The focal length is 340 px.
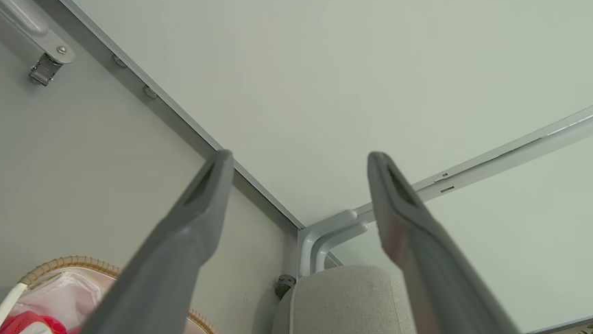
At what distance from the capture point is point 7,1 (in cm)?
46.9

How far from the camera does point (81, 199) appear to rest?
54.7 cm

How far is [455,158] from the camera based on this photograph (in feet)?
2.687

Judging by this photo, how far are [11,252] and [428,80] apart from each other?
757 mm

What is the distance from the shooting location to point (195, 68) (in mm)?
673

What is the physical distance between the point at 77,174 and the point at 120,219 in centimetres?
10.7

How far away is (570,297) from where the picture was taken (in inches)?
47.53

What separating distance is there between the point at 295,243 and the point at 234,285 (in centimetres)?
32.6

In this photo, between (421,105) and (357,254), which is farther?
(357,254)

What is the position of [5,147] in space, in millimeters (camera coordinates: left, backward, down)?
(434, -478, -29)

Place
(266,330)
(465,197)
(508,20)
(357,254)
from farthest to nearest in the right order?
(357,254) → (465,197) → (266,330) → (508,20)

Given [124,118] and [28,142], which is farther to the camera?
[124,118]

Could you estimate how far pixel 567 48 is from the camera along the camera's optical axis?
0.625 m

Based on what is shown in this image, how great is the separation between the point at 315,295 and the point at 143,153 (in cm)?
46.4

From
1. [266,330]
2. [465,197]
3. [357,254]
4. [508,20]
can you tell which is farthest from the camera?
[357,254]

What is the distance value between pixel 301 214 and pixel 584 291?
3.489 ft

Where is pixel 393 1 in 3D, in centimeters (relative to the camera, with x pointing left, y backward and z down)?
(-17.3, -57.9, -29.6)

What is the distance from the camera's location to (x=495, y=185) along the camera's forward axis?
2.854ft

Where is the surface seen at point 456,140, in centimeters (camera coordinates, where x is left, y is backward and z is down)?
(-37.3, -78.4, -6.2)

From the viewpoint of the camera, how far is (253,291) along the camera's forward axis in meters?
0.814

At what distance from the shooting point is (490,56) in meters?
0.644

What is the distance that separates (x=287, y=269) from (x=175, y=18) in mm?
704

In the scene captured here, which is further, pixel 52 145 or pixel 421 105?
pixel 421 105
